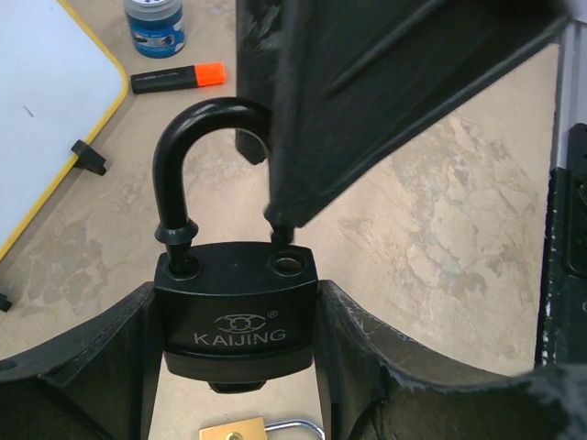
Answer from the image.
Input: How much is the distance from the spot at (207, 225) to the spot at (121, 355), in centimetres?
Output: Close to 29.1 cm.
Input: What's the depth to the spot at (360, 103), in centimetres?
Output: Roughly 10.0 cm.
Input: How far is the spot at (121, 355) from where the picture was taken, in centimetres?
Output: The depth is 9.0 cm.
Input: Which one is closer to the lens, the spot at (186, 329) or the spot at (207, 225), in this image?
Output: The spot at (186, 329), by the look of it.
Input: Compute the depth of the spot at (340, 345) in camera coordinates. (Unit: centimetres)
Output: 10.3 cm or so.
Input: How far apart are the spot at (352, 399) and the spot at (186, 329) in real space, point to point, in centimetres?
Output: That's roughly 5.5 cm.
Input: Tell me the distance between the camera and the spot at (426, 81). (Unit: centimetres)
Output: The depth is 9.8 cm.
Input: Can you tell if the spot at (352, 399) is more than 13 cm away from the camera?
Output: Nope.
